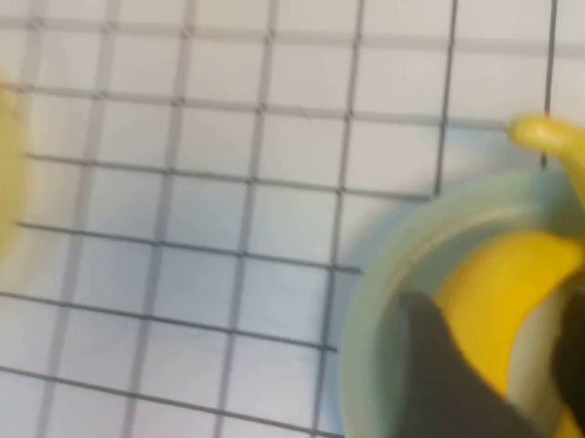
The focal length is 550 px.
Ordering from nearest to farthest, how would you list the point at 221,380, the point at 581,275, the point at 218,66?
1. the point at 581,275
2. the point at 221,380
3. the point at 218,66

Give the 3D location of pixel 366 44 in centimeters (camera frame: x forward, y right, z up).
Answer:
(29.8, 4.0, 10.0)

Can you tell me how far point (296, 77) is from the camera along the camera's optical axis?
0.30m

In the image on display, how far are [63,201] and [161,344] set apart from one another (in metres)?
0.10

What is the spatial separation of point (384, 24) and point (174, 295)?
0.602 feet

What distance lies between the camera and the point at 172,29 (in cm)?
32.1

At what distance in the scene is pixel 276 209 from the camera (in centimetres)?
29.5

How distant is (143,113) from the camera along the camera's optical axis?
12.53 inches

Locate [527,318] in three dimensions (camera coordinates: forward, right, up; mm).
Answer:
(262, 111, -41)

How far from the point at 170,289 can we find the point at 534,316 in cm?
18.3

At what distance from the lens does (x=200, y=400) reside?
28.8 centimetres

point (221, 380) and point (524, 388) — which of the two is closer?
point (524, 388)

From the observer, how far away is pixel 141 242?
12.11 inches

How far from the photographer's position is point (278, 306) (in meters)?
0.29

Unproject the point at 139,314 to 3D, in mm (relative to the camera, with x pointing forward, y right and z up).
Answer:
(301, -82, -45)

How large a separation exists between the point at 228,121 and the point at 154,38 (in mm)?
69

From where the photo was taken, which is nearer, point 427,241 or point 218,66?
point 427,241

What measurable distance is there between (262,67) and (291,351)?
0.511ft

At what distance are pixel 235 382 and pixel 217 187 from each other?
0.10 metres

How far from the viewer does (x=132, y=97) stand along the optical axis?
1.053 ft

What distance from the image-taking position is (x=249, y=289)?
29.2 cm

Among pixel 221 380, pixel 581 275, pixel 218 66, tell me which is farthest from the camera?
pixel 218 66

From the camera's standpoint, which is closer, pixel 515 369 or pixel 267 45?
pixel 515 369
